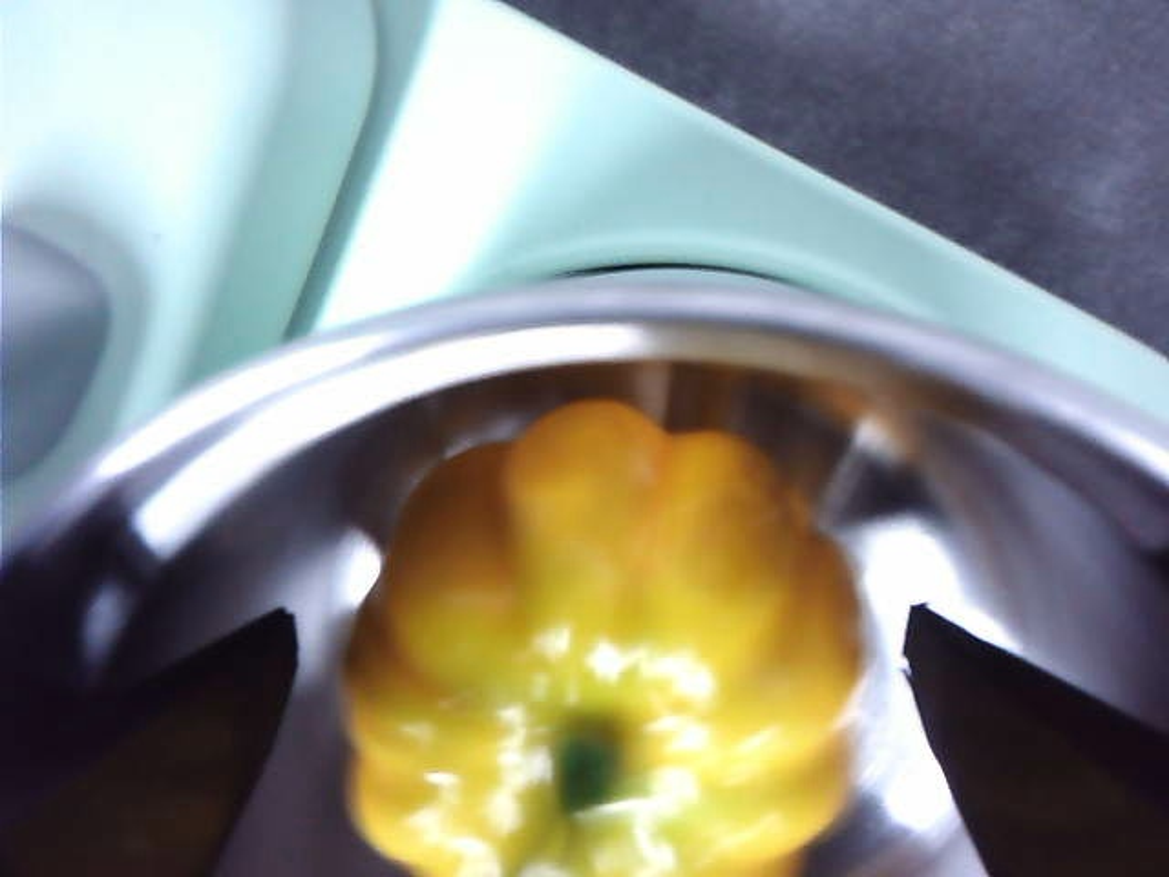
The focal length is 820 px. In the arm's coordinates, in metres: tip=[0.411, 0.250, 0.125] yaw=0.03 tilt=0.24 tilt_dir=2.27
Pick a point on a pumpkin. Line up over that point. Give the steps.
Pumpkin: pixel (596, 729)
Where the gripper would land: (605, 634)
Offset right in the picture ≈ 0.000 m
Offset up in the picture ≈ -0.008 m
Picture right, in the arm's axes = (cos(yaw), sin(yaw)) = (cos(0.03), sin(0.03)) = (1.000, 0.030)
Picture up, in the arm's axes = (-sin(yaw), cos(yaw)) = (-0.030, 1.000)
Move = offset right × picture right + offset up × picture up = 0.000 × (1.000, 0.030) + (-0.008) × (-0.030, 1.000) = (0.000, -0.008) m
New position = tip + move = (0.411, 0.250) + (0.000, -0.008) = (0.411, 0.242) m
Distance to move = √(0.000² + (-0.008)²) = 0.008 m
Lined up before the move (within 0.02 m)? 0.008 < 0.02, so yes
